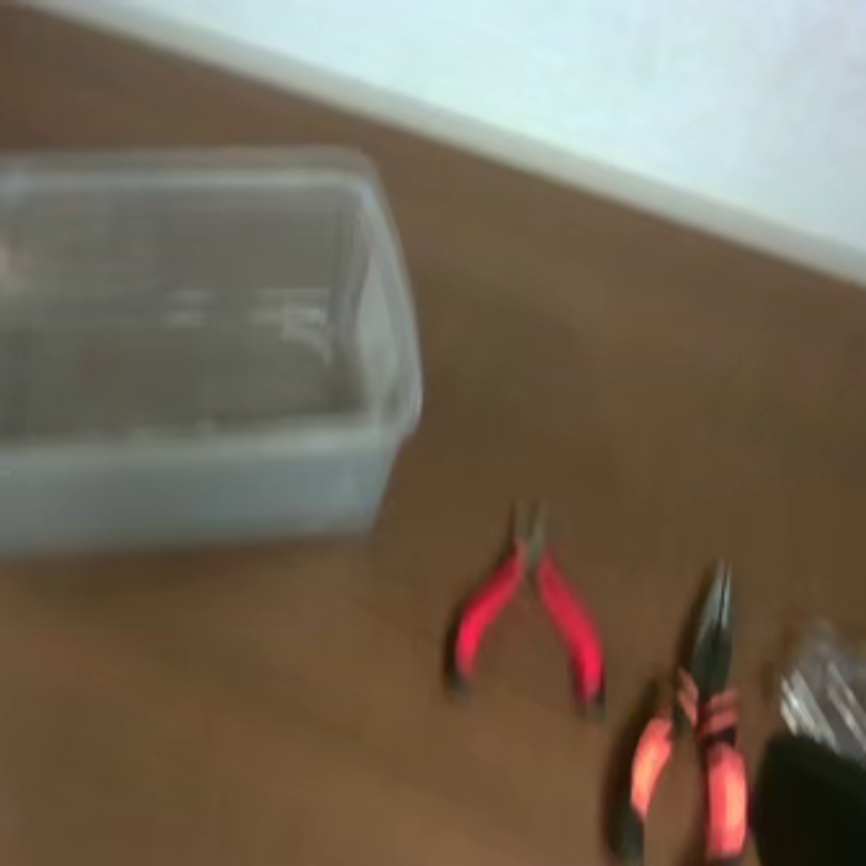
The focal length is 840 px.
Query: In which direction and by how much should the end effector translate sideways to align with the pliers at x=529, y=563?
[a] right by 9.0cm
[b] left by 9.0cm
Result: [a]
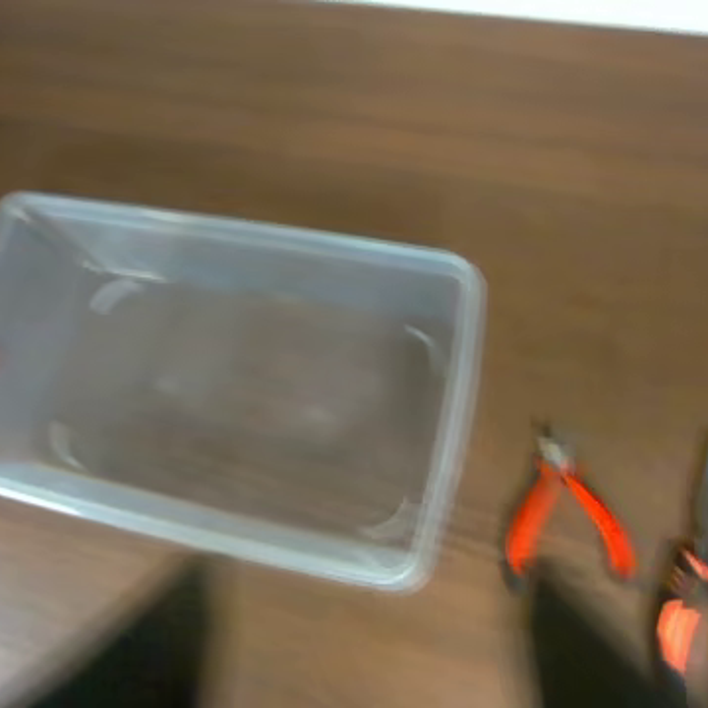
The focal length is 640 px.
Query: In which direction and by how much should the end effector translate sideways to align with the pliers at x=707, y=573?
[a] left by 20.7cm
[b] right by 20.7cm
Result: [b]
